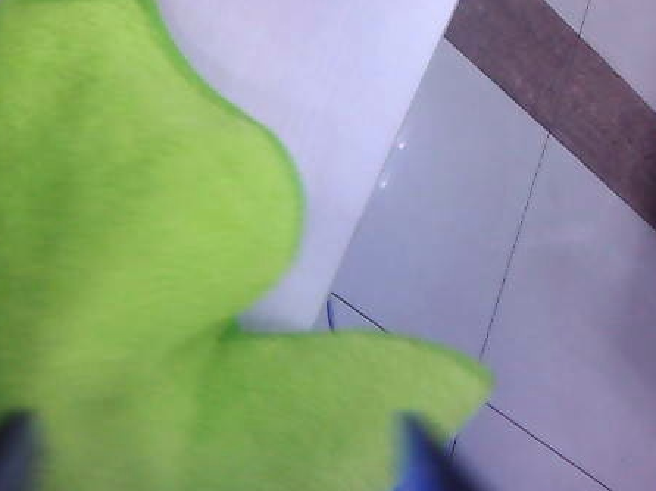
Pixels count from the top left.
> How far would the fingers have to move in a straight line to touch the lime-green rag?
9.2 centimeters
